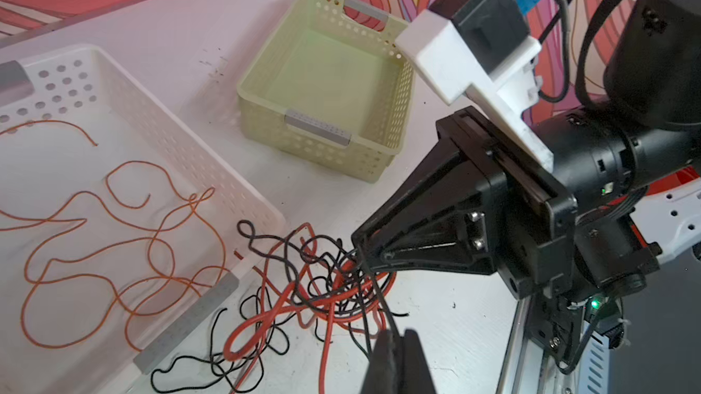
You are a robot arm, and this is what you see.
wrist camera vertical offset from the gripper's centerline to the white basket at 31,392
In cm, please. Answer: down by 18.5
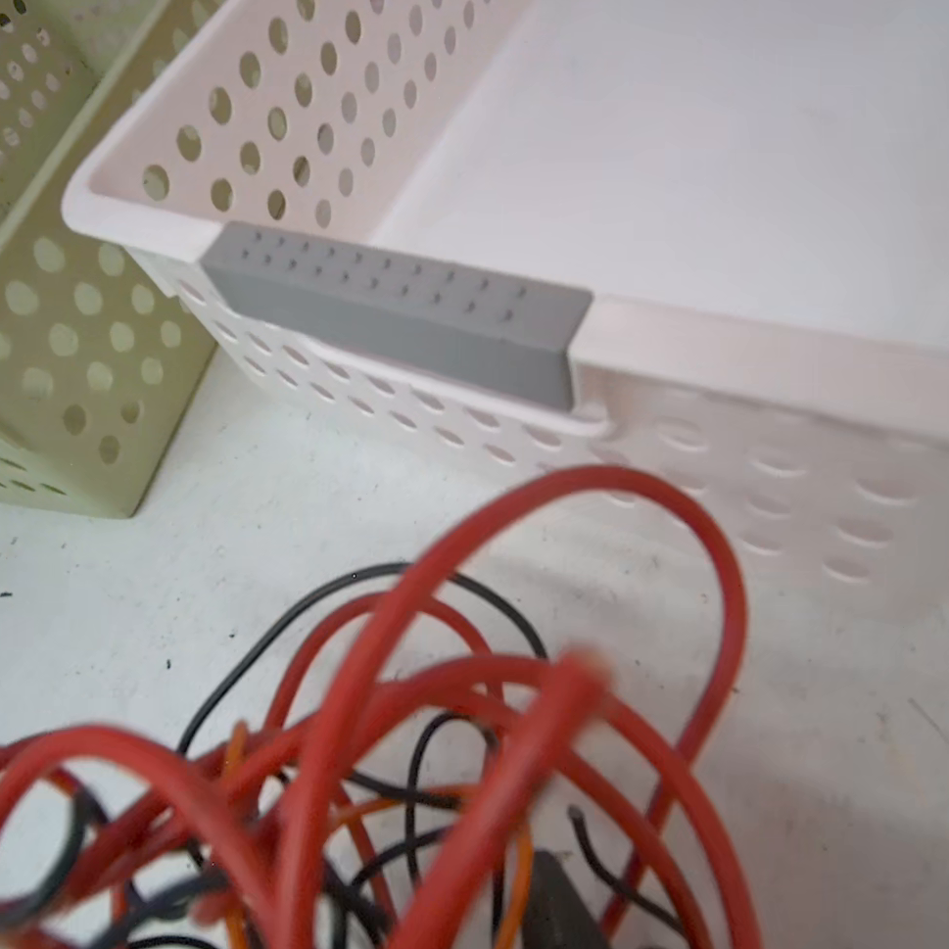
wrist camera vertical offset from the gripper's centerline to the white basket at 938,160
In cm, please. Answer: up by 8.8
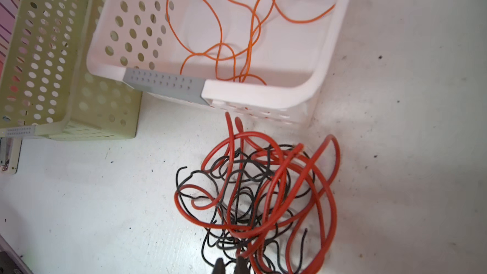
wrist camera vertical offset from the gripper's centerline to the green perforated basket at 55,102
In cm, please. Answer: up by 2.9
